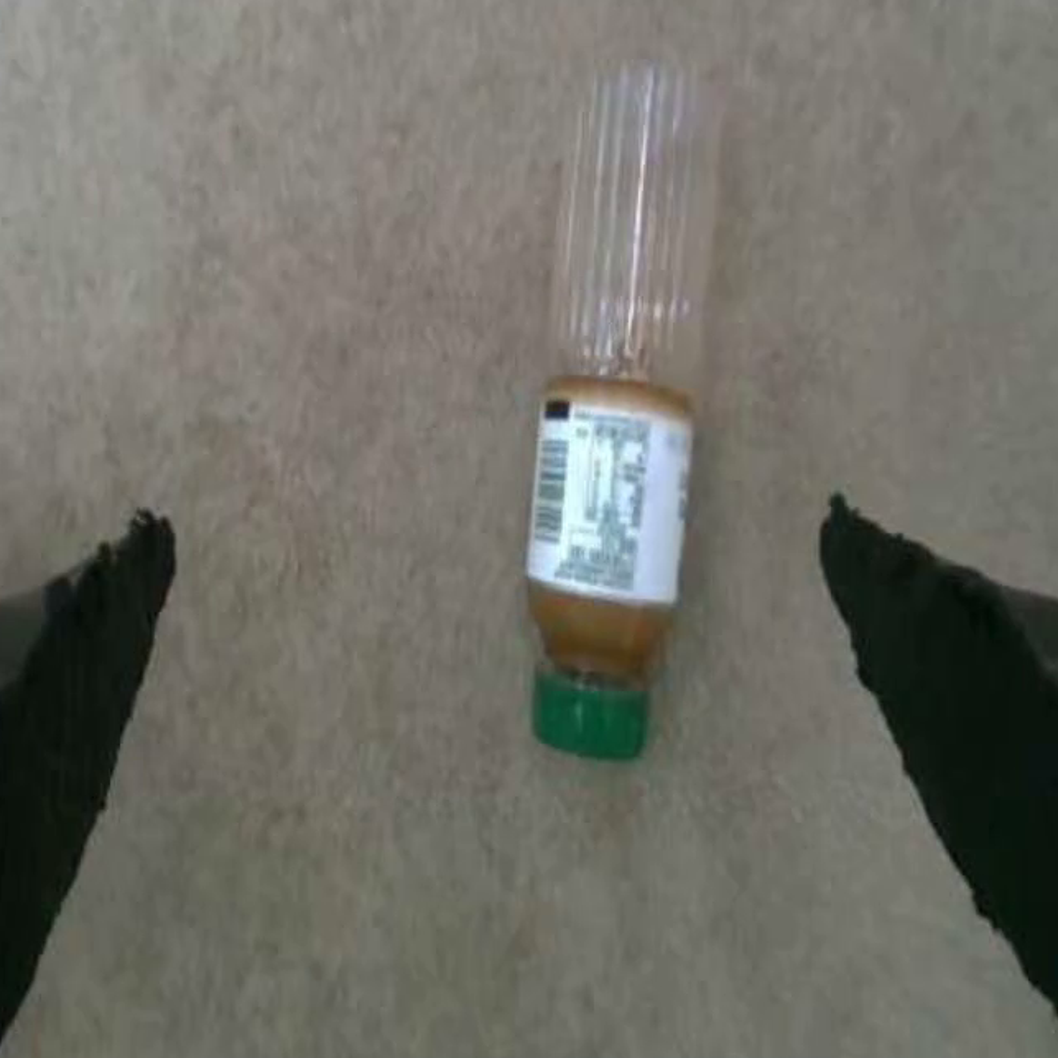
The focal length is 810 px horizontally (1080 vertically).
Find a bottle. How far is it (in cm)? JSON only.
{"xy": [614, 441], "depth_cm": 25.1}
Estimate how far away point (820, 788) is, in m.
0.267
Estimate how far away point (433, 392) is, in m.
0.329
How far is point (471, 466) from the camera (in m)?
0.322
